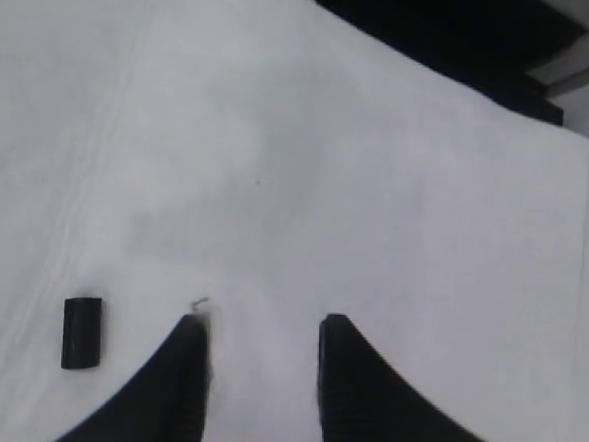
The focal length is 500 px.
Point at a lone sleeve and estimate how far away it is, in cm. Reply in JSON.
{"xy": [83, 332], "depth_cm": 24.9}
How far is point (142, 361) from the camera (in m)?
0.267
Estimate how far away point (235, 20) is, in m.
0.310
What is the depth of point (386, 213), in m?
0.340
